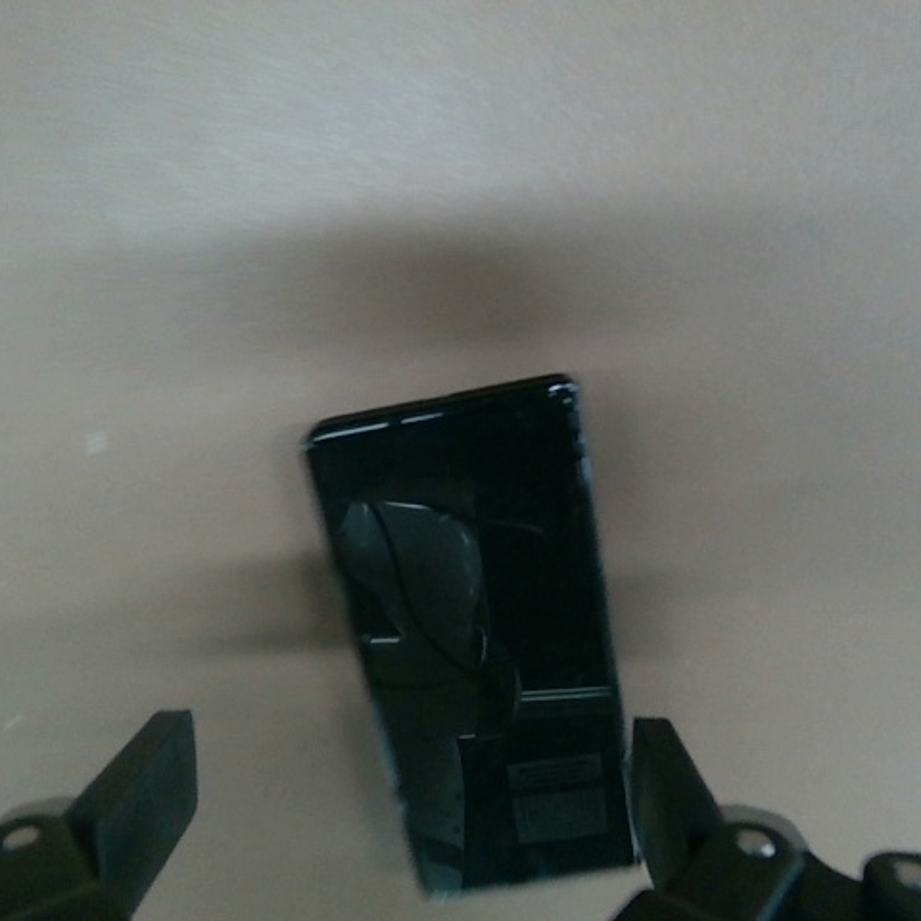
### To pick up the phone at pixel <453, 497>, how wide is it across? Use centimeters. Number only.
6.9

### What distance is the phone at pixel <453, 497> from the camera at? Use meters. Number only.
0.192

